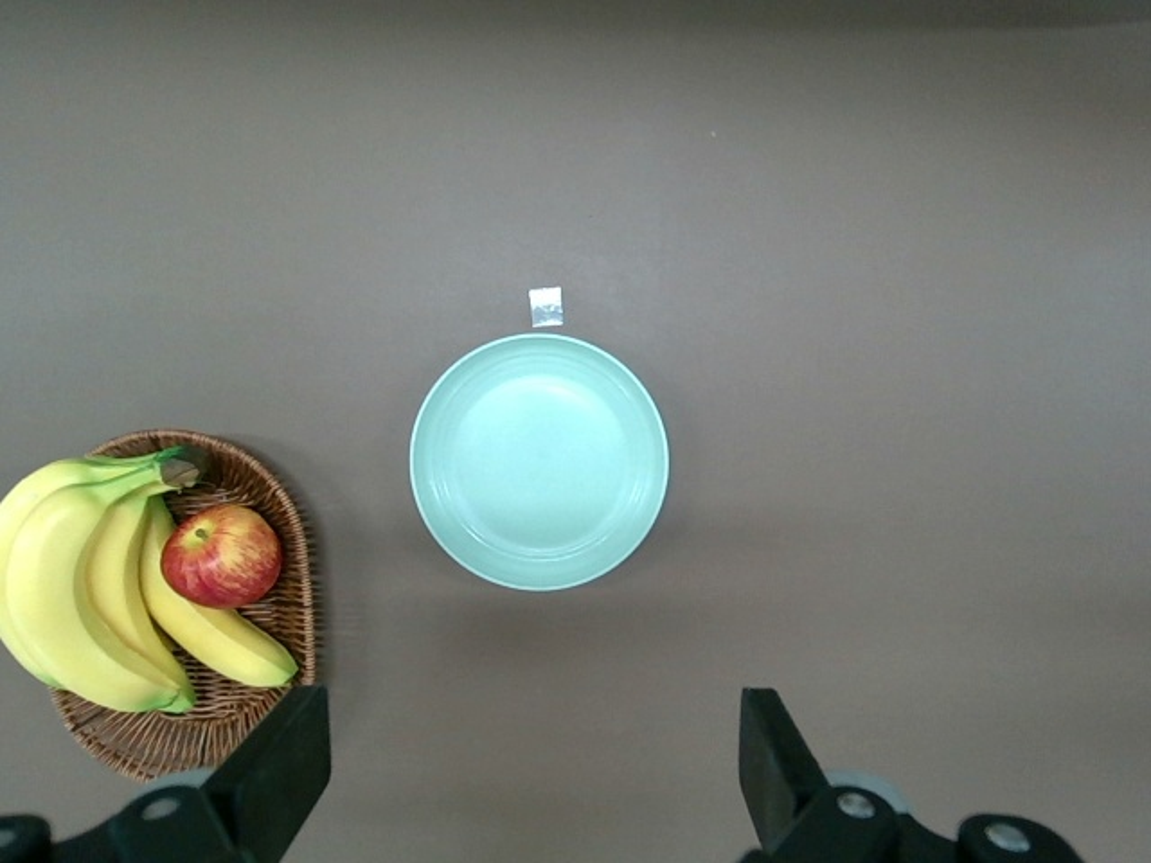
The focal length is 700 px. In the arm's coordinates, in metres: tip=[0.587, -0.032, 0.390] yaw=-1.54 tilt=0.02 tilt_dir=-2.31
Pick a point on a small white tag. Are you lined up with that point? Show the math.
Small white tag: pixel (545, 308)
Going straight down, the gripper lands at: (561, 468)
Gap right in the picture ≈ -0.009 m
Gap up in the picture ≈ 0.124 m
Picture right, in the arm's axes = (cos(yaw), sin(yaw)) = (cos(-1.54), sin(-1.54)) = (0.031, -1.000)
Picture up, in the arm's axes = (-sin(yaw), cos(yaw)) = (1.000, 0.031)
Move = gap right * picture right + gap up * picture up = -0.009 * (0.031, -1.000) + 0.124 * (1.000, 0.031) = (0.124, 0.013) m
Target = tip + move = (0.587, -0.032) + (0.124, 0.013) = (0.711, -0.019) m
Length of the move = sqrt(0.124^2 + 0.013^2) = 0.125 m
Lined up (within 0.02 m)? 0.125 >= 0.02, so no
